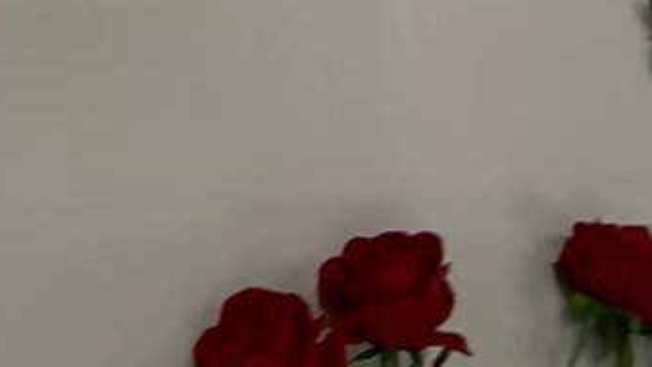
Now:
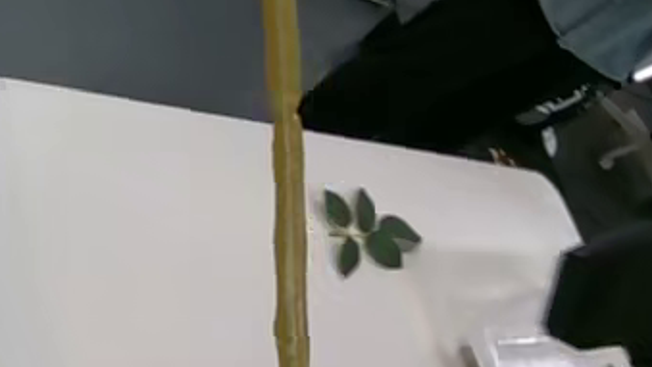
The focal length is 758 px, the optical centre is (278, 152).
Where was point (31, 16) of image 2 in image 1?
out of view
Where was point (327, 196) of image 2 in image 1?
out of view
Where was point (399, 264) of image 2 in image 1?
out of view
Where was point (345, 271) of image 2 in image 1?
out of view
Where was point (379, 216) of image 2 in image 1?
out of view
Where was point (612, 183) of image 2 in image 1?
out of view
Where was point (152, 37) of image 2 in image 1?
out of view
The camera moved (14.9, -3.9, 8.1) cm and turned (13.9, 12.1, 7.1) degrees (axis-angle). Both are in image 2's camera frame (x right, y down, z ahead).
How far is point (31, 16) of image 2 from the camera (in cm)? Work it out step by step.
In image 1: out of view, so can't triangulate
Depth by eye ~ 168.5 cm
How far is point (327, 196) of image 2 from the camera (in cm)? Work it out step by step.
In image 1: out of view, so can't triangulate
Depth by eye ~ 76.2 cm
